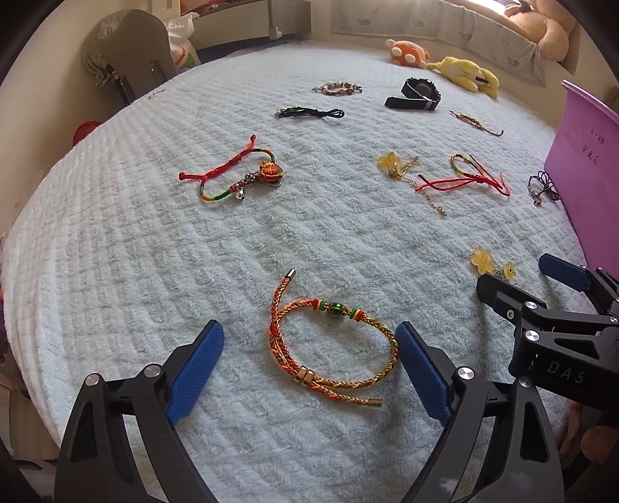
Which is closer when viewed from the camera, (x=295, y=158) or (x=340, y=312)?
(x=340, y=312)

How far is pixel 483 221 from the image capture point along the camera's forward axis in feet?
0.51

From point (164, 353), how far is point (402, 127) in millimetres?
308

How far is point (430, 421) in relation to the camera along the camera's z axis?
0.277 feet

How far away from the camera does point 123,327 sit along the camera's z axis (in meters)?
0.11

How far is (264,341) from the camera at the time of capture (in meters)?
0.11

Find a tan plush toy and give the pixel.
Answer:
(542, 33)

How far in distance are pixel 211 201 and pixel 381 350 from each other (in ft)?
0.50

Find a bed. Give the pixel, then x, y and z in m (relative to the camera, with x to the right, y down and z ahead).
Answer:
[115,247], at (-0.154, -0.009, 0.142)

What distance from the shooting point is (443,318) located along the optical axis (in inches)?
4.51

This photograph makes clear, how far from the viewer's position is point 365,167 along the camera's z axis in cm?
18.6

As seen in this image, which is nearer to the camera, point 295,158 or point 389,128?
point 295,158

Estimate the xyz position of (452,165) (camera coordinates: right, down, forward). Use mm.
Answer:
(143, -93, 194)

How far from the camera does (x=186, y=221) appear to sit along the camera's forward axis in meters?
0.15

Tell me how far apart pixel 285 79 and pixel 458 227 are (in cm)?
41.2

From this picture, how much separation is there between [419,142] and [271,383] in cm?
25.4

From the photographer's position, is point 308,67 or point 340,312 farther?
point 308,67

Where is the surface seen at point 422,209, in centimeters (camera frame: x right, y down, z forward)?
(8.3, -3.7, 15.9)

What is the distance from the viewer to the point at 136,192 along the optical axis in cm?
17.8
